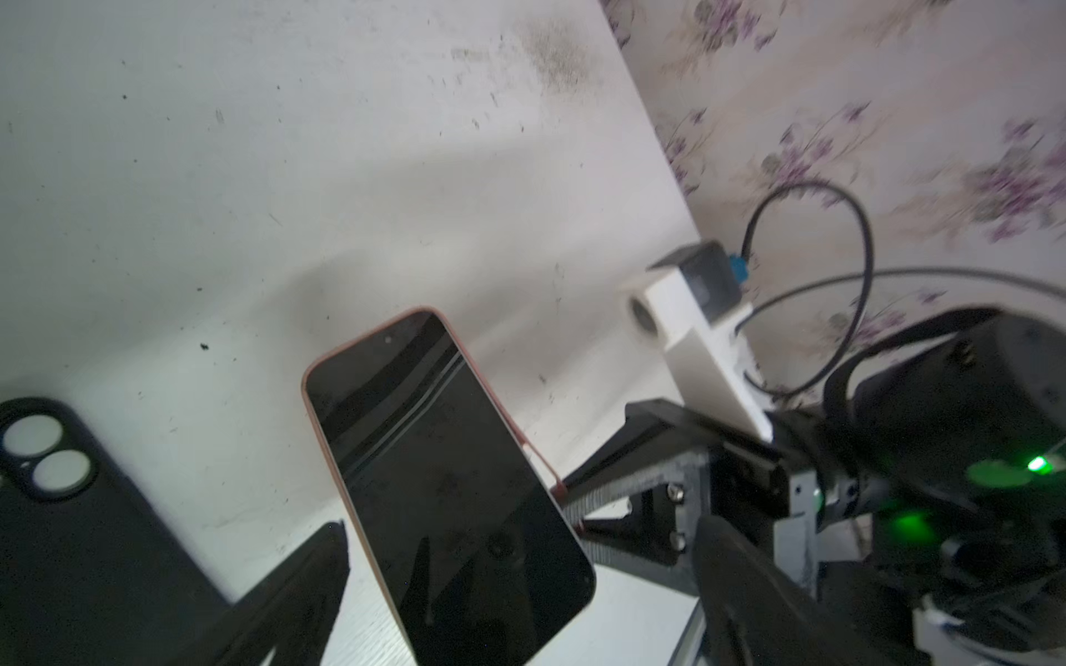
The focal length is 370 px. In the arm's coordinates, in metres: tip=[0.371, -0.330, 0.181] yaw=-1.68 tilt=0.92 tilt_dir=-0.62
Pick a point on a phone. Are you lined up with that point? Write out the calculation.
Phone: at (444, 479)
Where the gripper would land if it went straight down: (425, 511)
Error right in the picture ≈ 0.008 m
Error up in the picture ≈ 0.012 m
Picture right, in the arm's axes = (cos(yaw), sin(yaw)) = (cos(-1.68), sin(-1.68)) = (-0.109, -0.994)
Picture up, in the arm's axes = (-sin(yaw), cos(yaw)) = (0.994, -0.109)
Move = error right * picture right + error up * picture up = 0.008 * (-0.109, -0.994) + 0.012 * (0.994, -0.109) = (0.011, -0.009) m
New position = tip + move = (0.371, -0.330) + (0.011, -0.009) = (0.382, -0.339) m
Length of the move = sqrt(0.011^2 + (-0.009)^2) = 0.014 m
Lined up (within 0.02 m)? 0.014 < 0.02, so yes
